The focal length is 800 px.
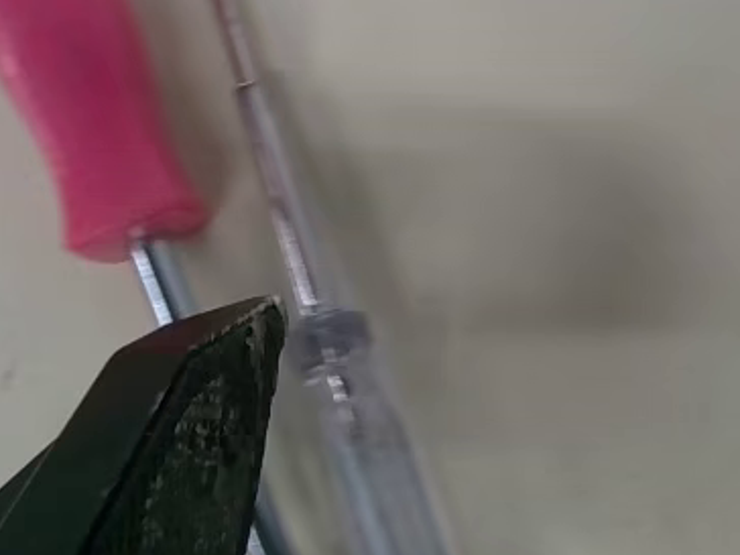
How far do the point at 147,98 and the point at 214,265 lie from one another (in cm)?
2.9

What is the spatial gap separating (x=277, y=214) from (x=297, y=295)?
1.3cm

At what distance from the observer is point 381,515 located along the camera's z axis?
0.117 meters

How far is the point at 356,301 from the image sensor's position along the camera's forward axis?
124mm

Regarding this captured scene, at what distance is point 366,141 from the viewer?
0.422ft

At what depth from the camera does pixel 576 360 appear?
0.121m

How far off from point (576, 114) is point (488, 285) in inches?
1.30

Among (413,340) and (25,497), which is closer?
(25,497)

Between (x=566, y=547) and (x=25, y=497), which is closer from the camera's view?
(x=25, y=497)

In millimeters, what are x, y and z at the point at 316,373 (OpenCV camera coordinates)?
(-8, 14, 121)

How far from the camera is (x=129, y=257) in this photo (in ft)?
0.413

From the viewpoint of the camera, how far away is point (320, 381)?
0.398 feet

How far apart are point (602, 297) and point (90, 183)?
0.258 feet

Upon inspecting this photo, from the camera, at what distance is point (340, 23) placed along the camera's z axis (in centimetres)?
13.3

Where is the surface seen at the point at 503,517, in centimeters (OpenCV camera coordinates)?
(2.0, 3.6, 11.8)

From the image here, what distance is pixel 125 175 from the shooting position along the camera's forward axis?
0.123m

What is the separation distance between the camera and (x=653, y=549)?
115mm

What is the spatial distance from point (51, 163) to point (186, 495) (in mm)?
69

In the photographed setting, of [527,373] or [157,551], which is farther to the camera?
[527,373]

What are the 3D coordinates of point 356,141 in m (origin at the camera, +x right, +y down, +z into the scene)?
(-0.002, -0.022, 0.129)

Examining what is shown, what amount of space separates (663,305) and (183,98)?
83mm
